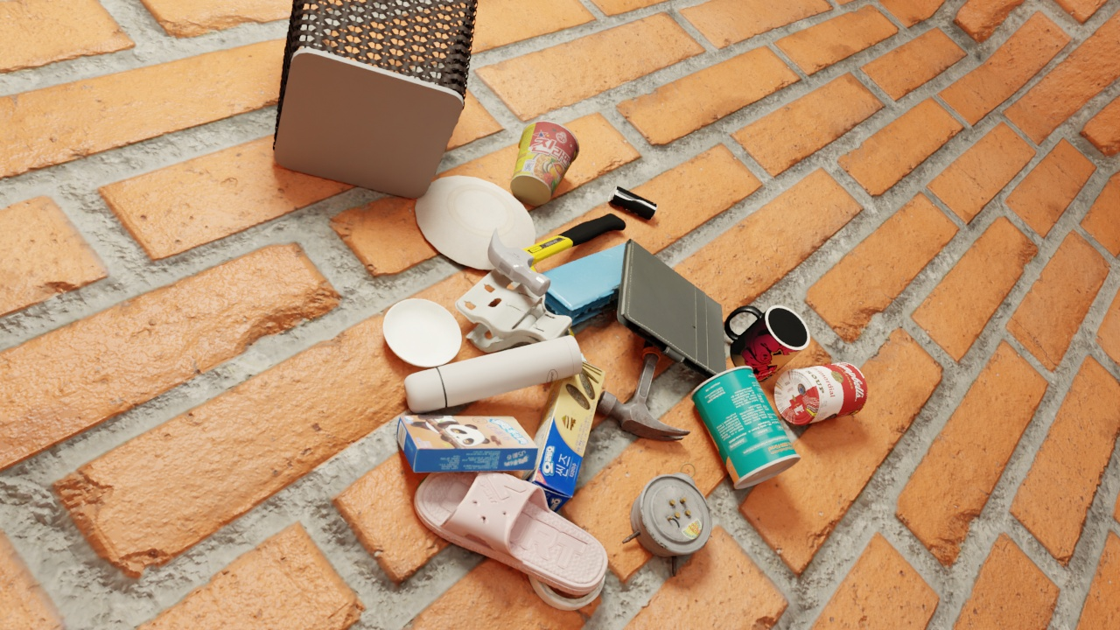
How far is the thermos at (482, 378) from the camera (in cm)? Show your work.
Edges: (406, 396), (581, 353)
Actual size across the view: about 22.8 cm
Size in pixels = sqrt((581 - 406)^2 + (396 - 353)^2) = 180 px
Focal length: about 800 px
Depth = focal length * actual size / size in pixels = 800 * 22.8 / 180 = 101.3 cm
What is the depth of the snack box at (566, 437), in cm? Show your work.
Edges: (591, 364), (550, 507)
Actual size across the view: about 19.4 cm
Size in pixels = sqrt((591 - 550)^2 + (507 - 364)^2) = 149 px
Depth = focal length * actual size / size in pixels = 800 * 19.4 / 149 = 104.2 cm
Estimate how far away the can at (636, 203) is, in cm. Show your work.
Edges: (612, 194), (655, 213)
Actual size across the view: about 8.1 cm
Size in pixels = sqrt((655 - 612)^2 + (213 - 194)^2) = 47 px
Depth = focal length * actual size / size in pixels = 800 * 8.1 / 47 = 137.9 cm
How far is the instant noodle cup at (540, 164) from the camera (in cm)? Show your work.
Edges: (560, 125), (518, 200)
Actual size across the view: about 13.8 cm
Size in pixels = sqrt((560 - 518)^2 + (200 - 125)^2) = 86 px
Depth = focal length * actual size / size in pixels = 800 * 13.8 / 86 = 128.4 cm
